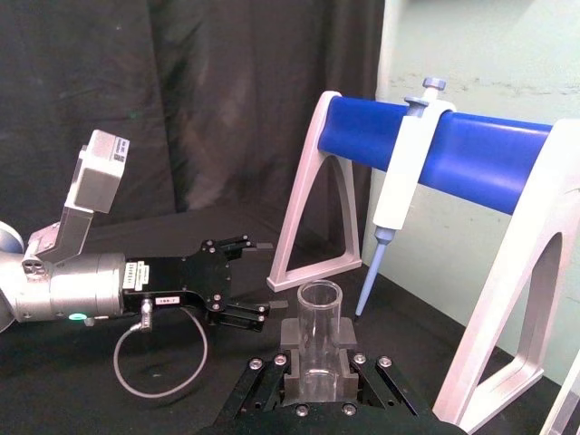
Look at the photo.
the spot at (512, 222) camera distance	25.9 cm.
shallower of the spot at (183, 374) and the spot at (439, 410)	The spot at (439, 410).
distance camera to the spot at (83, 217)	24.6 cm.
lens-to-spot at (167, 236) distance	66.4 cm.
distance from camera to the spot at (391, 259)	94.7 cm.
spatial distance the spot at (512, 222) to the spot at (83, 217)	30.6 cm.
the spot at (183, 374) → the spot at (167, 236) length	34.1 cm.
